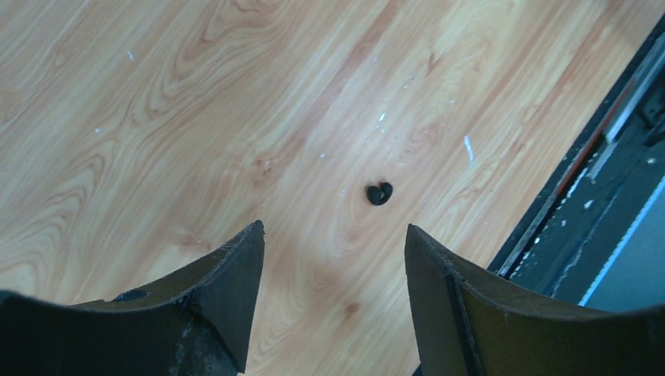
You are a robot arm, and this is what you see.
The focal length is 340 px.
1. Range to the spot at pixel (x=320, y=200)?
roughly 32.6 cm
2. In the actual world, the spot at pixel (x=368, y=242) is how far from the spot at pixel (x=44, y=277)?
roughly 27.9 cm
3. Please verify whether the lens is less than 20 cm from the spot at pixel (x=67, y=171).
no
